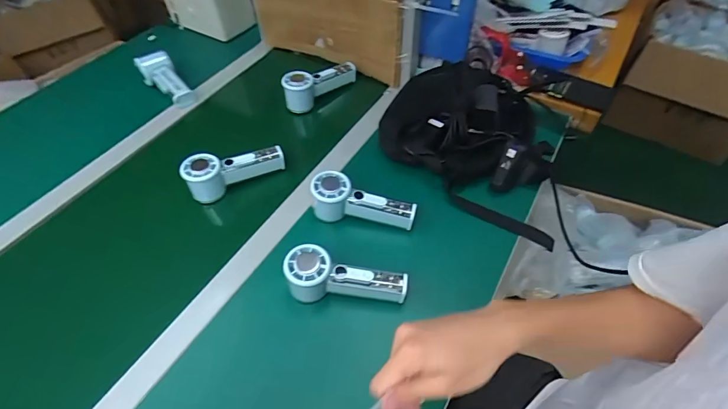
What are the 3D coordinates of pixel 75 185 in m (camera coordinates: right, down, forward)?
(-0.483, -0.031, 0.652)

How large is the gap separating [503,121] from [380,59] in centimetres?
26.5

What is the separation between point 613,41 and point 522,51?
185mm

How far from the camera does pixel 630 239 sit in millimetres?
937

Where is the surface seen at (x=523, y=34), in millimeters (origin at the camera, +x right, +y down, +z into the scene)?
(317, -337, 774)

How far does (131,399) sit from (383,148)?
474mm

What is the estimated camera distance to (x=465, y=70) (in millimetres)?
699

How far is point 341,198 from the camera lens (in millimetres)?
553

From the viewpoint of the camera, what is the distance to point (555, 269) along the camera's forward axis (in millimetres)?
822

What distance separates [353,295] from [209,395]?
8.21 inches

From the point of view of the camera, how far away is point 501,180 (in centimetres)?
59.9

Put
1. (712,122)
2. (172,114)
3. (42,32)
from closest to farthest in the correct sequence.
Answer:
(172,114) → (712,122) → (42,32)

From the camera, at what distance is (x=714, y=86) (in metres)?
1.381

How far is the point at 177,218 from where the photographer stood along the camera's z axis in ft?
2.338

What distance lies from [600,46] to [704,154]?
1150mm

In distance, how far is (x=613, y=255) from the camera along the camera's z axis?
0.906m

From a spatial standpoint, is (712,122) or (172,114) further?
(712,122)

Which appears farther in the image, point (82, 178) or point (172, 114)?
point (172, 114)

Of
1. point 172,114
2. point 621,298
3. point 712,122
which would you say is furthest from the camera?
point 712,122

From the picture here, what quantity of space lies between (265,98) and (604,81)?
68.6cm

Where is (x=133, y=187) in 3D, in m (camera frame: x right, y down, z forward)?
(-0.394, -0.029, 0.665)

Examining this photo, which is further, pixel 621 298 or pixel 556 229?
pixel 556 229

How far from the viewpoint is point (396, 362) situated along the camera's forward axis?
0.328 metres
